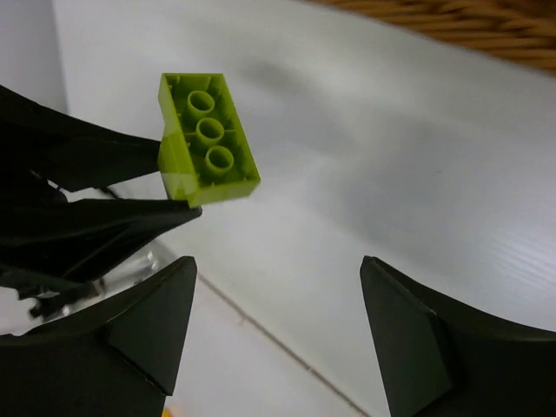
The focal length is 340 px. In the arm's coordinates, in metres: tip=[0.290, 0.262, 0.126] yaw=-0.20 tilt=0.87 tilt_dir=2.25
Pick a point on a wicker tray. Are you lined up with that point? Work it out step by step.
Wicker tray: pixel (510, 29)
Spot straight below the gripper: (406, 194)
Offset right in the picture ~ 0.057 m
Offset up in the picture ~ 0.094 m
Picture right, in the arm's axes = (cos(yaw), sin(yaw)) = (cos(-0.20), sin(-0.20)) = (0.980, -0.199)
Picture up, in the arm's axes = (-sin(yaw), cos(yaw)) = (0.199, 0.980)
Move = offset right * picture right + offset up * picture up = 0.057 * (0.980, -0.199) + 0.094 * (0.199, 0.980) = (0.075, 0.081) m
New position = tip + move = (0.290, 0.262) + (0.075, 0.081) = (0.365, 0.343) m
Distance to move = sqrt(0.075**2 + 0.081**2) = 0.110 m
Lined up (within 0.02 m)? 0.110 >= 0.02, so no
